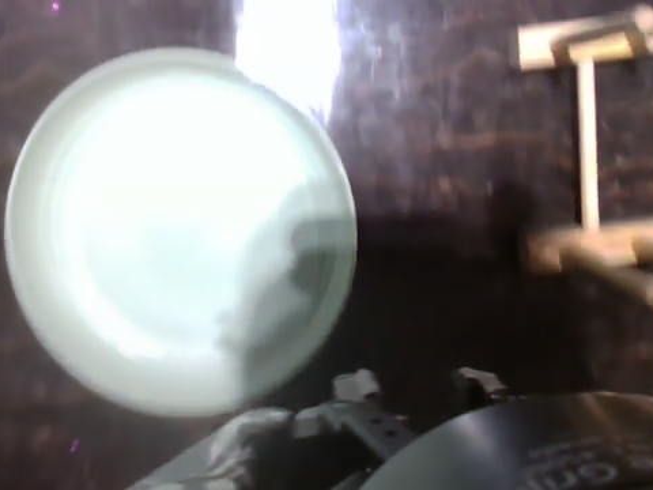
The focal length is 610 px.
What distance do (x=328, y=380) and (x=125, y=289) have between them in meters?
0.140

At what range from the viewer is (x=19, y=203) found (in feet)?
1.138

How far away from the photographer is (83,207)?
0.366m

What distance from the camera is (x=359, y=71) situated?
0.366m

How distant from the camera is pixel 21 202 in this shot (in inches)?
13.67

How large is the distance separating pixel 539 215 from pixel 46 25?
31.4cm

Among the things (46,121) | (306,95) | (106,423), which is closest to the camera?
(46,121)

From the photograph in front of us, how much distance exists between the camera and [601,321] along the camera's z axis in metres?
0.395

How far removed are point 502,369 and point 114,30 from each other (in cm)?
31.4

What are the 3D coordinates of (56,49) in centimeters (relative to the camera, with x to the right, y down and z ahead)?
(-15.8, -11.4, 35.8)

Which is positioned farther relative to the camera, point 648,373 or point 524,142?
point 648,373

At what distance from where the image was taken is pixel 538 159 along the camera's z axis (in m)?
0.377

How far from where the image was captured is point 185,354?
0.379 m

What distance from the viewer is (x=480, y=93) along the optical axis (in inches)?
14.56

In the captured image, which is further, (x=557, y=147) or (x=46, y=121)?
(x=557, y=147)

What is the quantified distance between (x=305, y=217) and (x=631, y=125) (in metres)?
0.202

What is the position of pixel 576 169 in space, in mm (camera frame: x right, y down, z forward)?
(151, -46, 379)

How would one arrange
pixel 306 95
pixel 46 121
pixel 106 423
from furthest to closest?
pixel 106 423, pixel 306 95, pixel 46 121

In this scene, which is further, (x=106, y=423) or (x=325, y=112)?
(x=106, y=423)

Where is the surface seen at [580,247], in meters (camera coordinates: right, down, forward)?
(0.146, 0.001, 0.361)

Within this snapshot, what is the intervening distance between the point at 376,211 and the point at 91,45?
0.638 feet

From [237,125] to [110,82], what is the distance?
74 mm

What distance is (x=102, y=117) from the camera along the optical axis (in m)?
0.354
